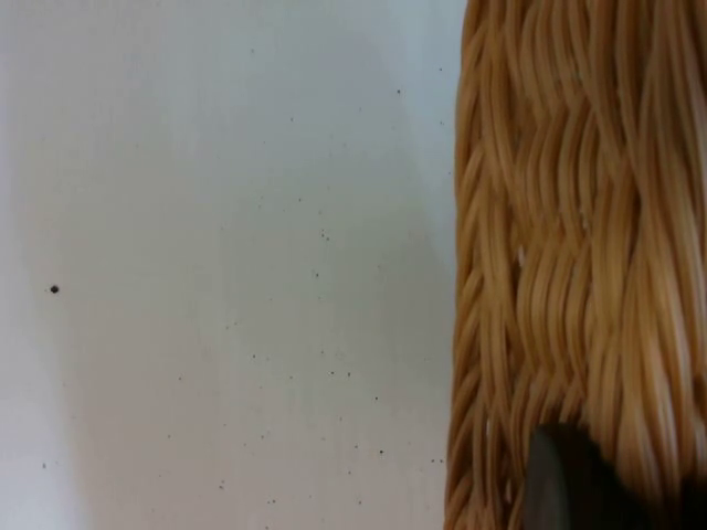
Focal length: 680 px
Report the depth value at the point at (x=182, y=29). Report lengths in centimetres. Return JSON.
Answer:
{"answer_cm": 23.7}
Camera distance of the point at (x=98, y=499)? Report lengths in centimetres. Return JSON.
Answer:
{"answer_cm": 21.2}
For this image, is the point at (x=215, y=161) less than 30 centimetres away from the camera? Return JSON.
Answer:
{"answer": true}
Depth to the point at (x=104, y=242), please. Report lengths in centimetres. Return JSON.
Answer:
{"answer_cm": 21.9}
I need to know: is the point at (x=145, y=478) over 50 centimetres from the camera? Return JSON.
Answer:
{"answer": false}
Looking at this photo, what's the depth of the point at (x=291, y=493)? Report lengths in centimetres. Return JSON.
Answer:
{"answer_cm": 24.0}
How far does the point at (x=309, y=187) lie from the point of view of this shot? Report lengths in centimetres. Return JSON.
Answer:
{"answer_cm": 25.1}
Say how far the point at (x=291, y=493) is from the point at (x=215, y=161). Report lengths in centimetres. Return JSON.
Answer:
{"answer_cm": 11.9}
